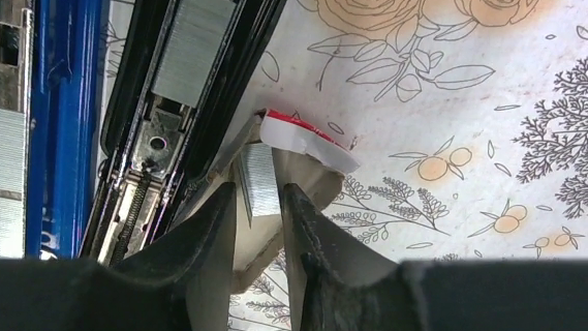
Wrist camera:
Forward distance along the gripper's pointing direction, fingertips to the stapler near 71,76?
0.7 cm
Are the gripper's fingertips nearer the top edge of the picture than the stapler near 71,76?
no
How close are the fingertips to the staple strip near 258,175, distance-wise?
0.8 cm
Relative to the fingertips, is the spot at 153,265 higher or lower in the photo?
lower
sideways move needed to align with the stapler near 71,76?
left 5.4 cm
